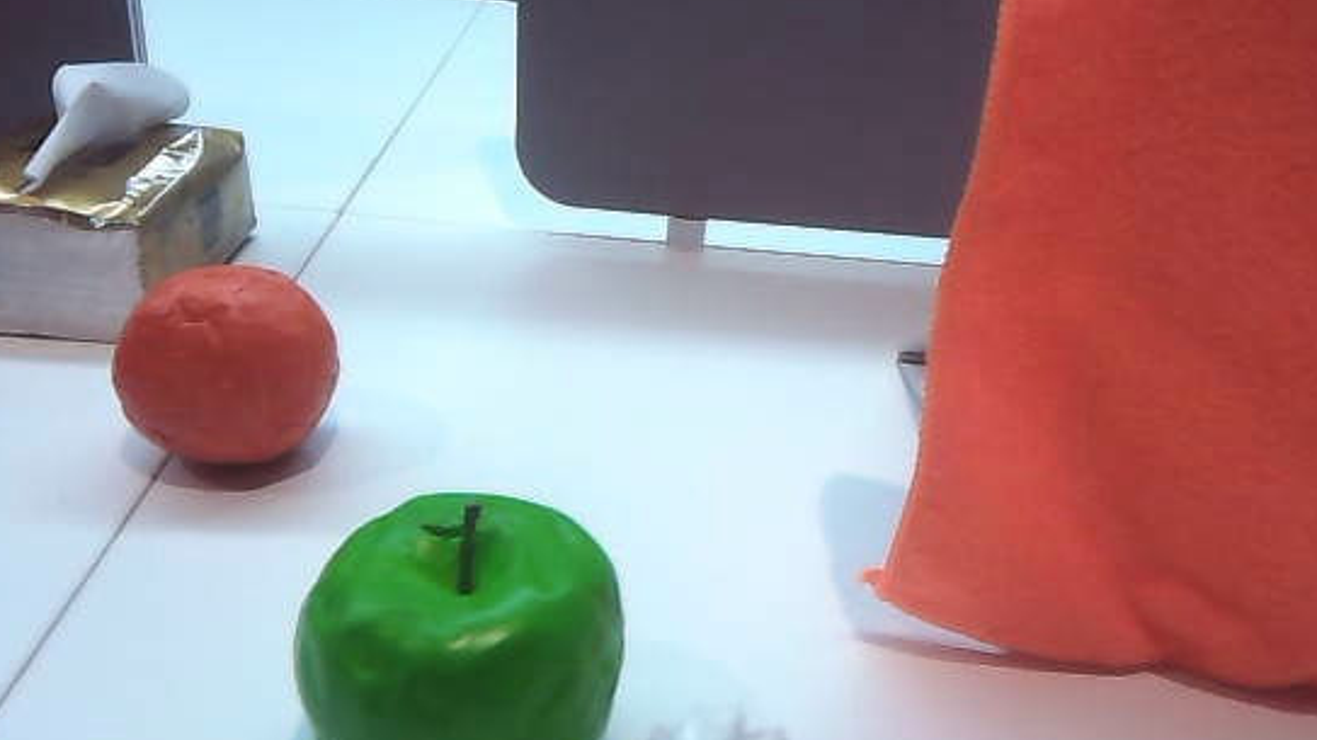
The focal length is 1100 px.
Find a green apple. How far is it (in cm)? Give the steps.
Location: (459, 658)
Edges: (297, 662), (622, 662)
Size in the image = 622 - 297 = 325 px
True size ≈ 7.6 cm
Distance from the camera = focal length × true size / size in the image = 1100 × 7.6 / 325 = 25.7 cm
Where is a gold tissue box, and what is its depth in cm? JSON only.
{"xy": [93, 219], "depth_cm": 45.7}
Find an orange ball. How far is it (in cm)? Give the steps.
Location: (224, 362)
Edges: (225, 265), (225, 467)
Size in the image = 467 - 265 = 202 px
True size ≈ 7.1 cm
Distance from the camera = focal length × true size / size in the image = 1100 × 7.1 / 202 = 38.7 cm
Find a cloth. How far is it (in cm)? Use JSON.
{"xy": [1216, 292], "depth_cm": 31.0}
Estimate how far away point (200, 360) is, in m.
0.37
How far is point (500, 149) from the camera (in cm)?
79.6
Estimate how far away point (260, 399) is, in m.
0.38
